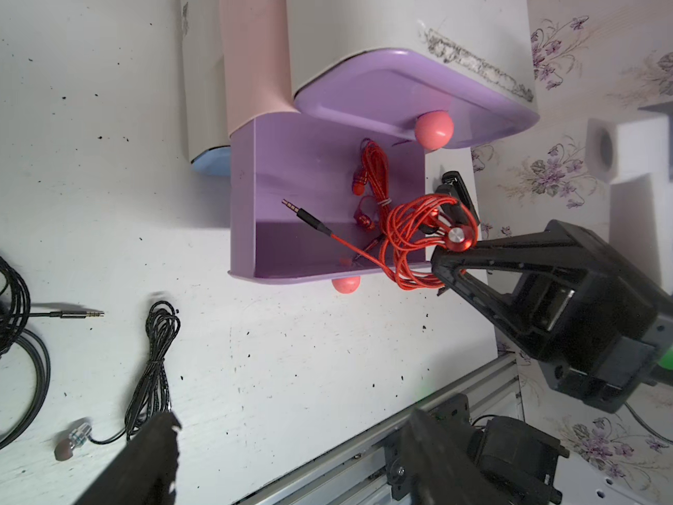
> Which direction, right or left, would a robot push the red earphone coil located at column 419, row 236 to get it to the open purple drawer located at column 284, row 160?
Left
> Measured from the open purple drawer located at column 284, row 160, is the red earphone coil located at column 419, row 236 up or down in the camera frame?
Down
